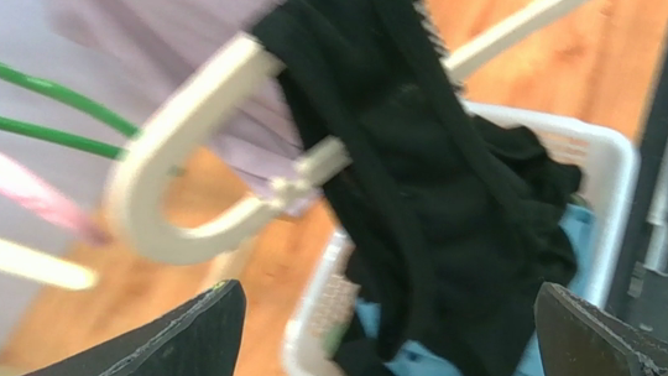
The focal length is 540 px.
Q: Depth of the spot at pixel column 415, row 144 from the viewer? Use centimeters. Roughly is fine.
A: 25 centimeters.
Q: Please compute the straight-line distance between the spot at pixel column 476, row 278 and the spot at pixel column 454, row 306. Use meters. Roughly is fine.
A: 0.03 meters.
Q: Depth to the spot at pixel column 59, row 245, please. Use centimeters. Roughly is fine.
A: 81 centimeters.
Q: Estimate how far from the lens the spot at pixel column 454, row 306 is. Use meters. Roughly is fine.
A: 0.35 meters.
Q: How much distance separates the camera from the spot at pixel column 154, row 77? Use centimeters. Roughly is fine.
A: 59 centimeters.
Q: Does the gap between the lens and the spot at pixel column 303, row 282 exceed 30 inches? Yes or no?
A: No.
